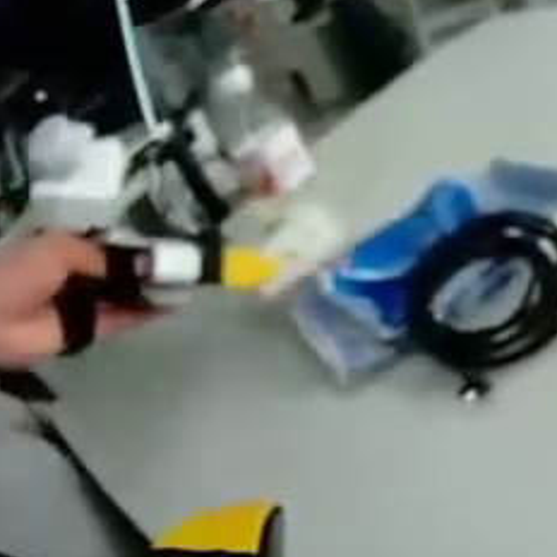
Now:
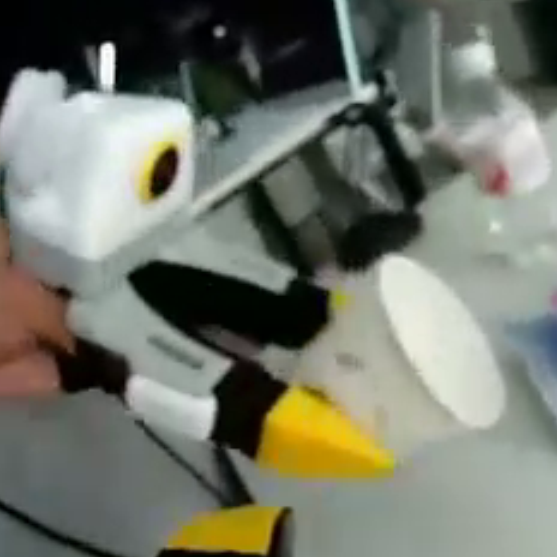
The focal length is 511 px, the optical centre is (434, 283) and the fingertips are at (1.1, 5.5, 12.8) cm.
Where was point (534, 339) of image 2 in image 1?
[303, 304]
